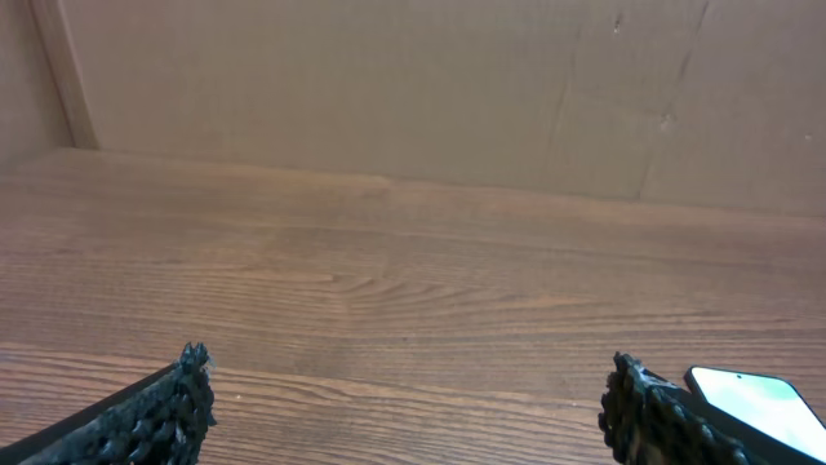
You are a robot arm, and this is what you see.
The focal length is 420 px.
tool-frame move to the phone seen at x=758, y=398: Right: 0.250 meters, then down: 0.168 meters, then forward: 0.148 meters
